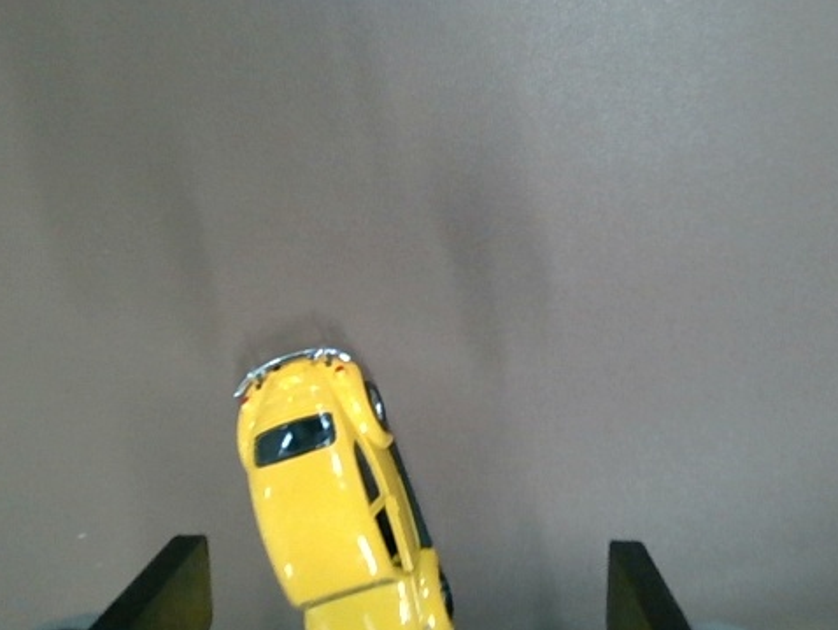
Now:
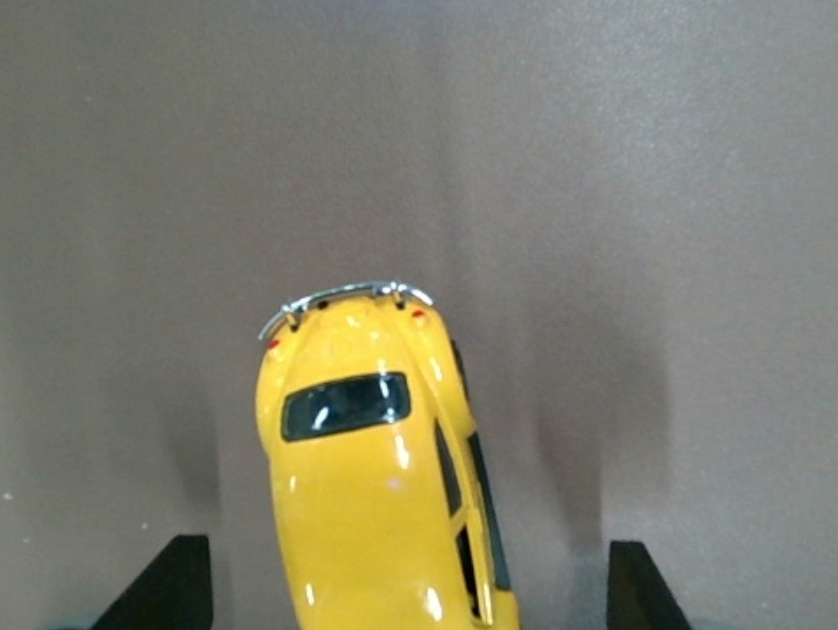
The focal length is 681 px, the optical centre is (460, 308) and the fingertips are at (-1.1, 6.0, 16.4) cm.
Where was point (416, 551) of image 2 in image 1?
[350, 531]
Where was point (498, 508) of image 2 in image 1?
[420, 487]
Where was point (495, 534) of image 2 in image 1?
[415, 507]
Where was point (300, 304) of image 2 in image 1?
[260, 371]
